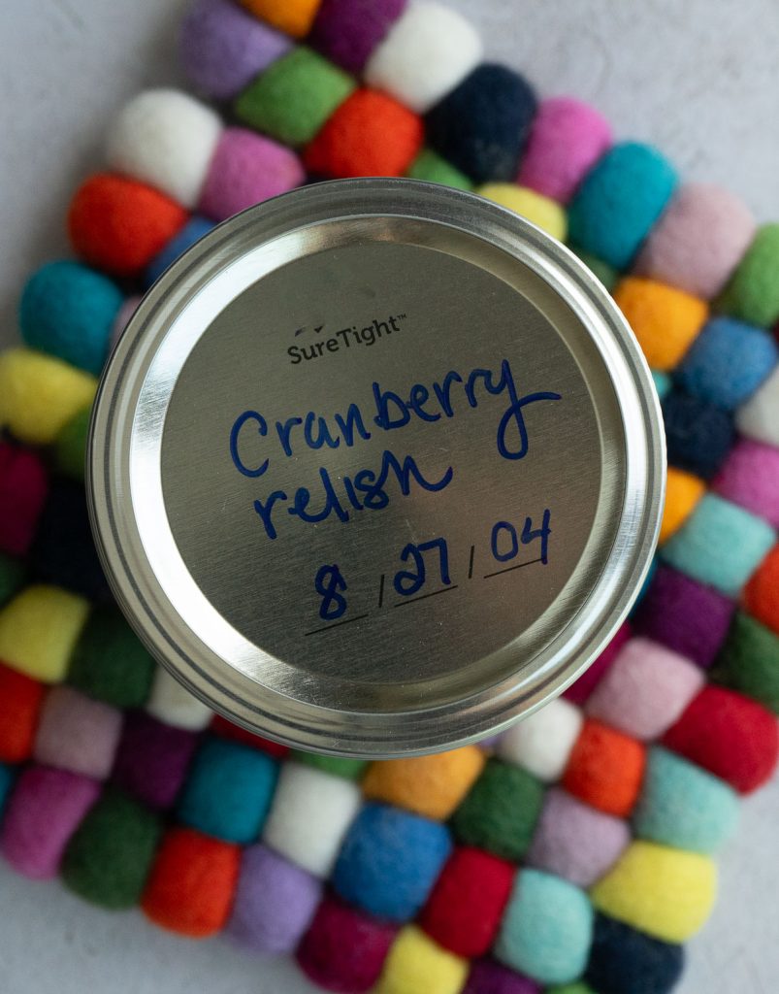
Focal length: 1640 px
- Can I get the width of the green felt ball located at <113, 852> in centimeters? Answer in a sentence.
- The span of the green felt ball located at <113, 852> from edge to edge is 1.9 cm.
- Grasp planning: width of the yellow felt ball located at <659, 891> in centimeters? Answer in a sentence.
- A gripper closing on the yellow felt ball located at <659, 891> needs an opening of about 2.2 cm.
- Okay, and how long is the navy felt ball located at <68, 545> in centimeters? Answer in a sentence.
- Measured along its longest side, the navy felt ball located at <68, 545> is about 2.0 cm.
